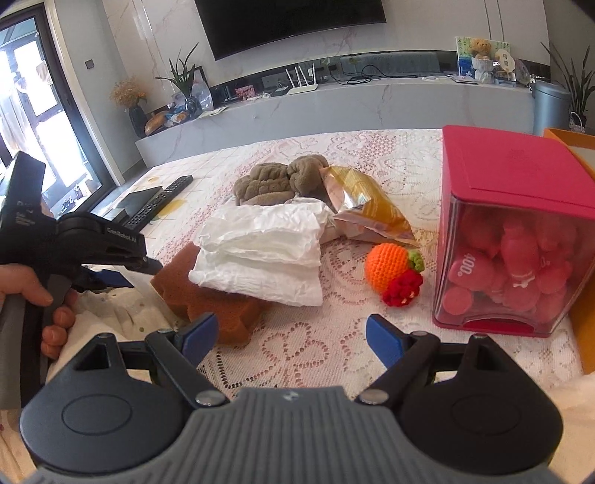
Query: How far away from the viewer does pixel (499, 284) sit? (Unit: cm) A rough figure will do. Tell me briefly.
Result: Depth: 14 centimetres.
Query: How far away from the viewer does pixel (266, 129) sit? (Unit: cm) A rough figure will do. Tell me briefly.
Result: Depth: 171 centimetres.
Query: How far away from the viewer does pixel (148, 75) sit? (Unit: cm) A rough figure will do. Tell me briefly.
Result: Depth: 183 centimetres.
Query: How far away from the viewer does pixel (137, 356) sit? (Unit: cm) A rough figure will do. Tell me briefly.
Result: Depth: 8 centimetres.
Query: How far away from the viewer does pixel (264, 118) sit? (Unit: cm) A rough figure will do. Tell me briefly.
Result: Depth: 166 centimetres.
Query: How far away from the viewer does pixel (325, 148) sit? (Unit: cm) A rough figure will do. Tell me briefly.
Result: Depth: 48 centimetres.
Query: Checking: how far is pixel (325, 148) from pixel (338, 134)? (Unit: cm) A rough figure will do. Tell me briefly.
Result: About 7 centimetres.
